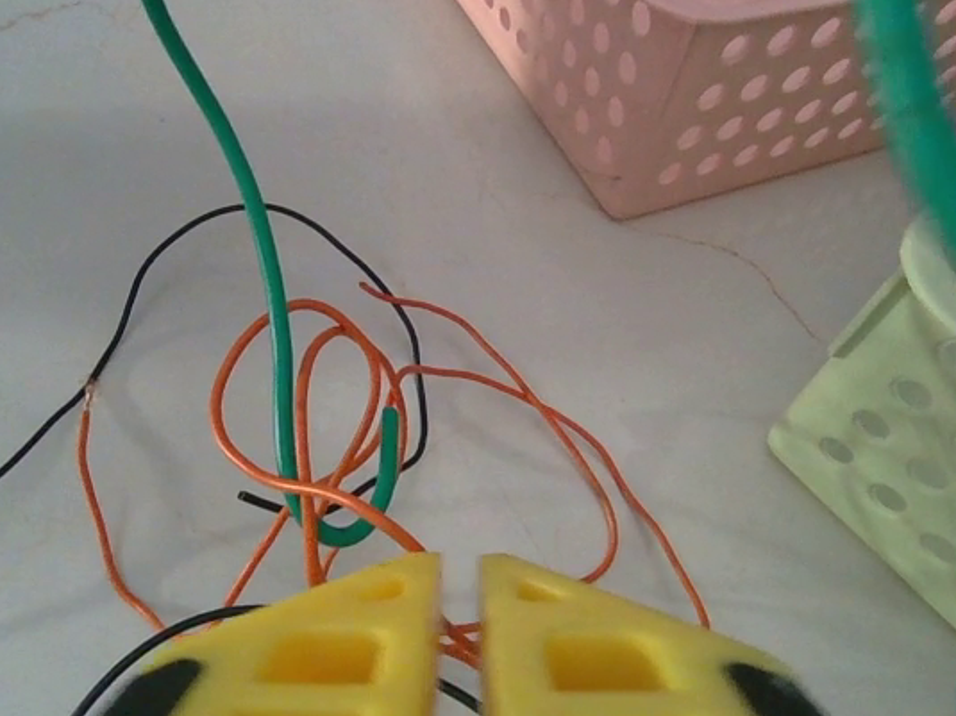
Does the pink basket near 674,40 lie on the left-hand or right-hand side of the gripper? right
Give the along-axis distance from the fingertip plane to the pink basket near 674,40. 0.118 m
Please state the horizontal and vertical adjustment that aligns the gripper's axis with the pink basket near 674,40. right 0.053 m, up 0.060 m
